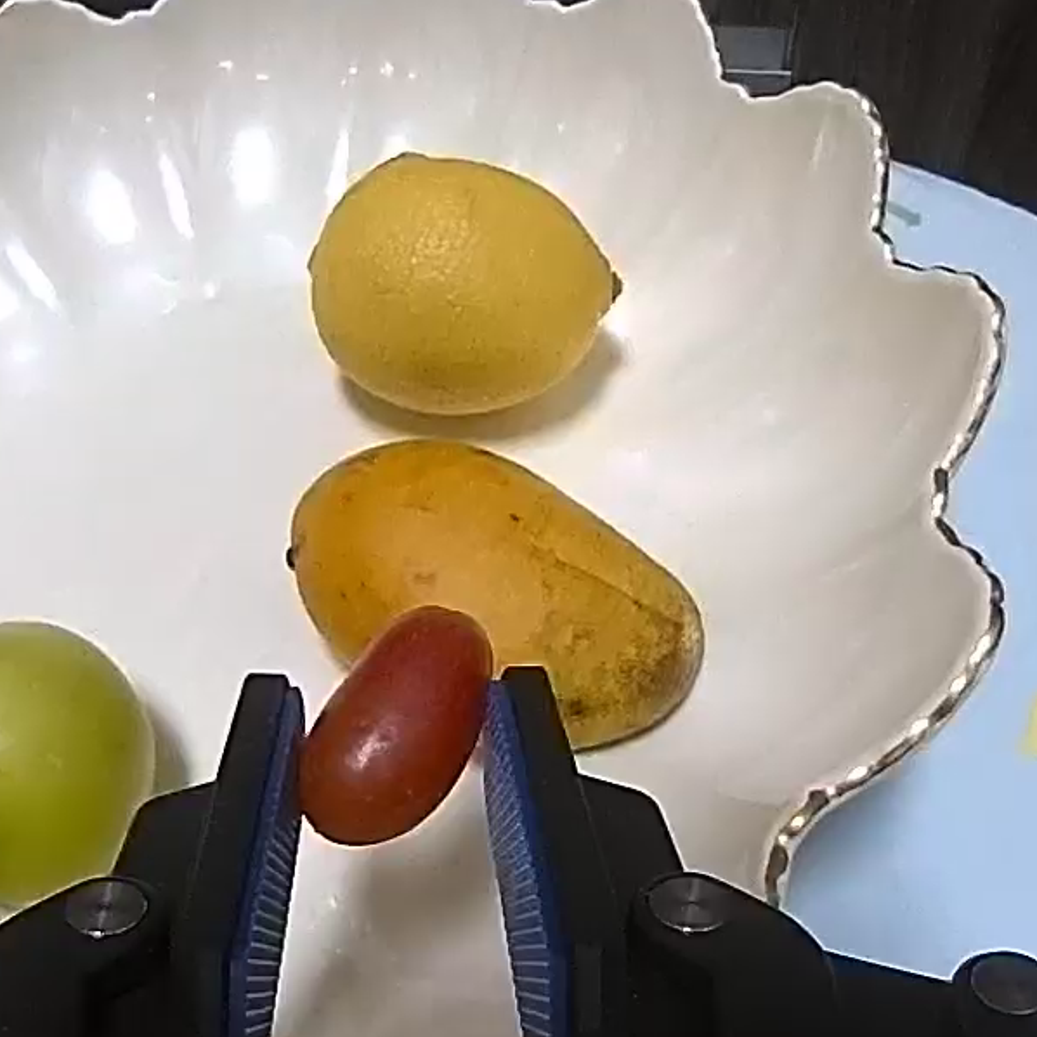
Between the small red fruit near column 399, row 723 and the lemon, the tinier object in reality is the small red fruit.
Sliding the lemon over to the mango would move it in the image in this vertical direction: down.
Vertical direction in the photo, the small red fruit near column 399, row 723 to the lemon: up.
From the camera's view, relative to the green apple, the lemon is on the right.
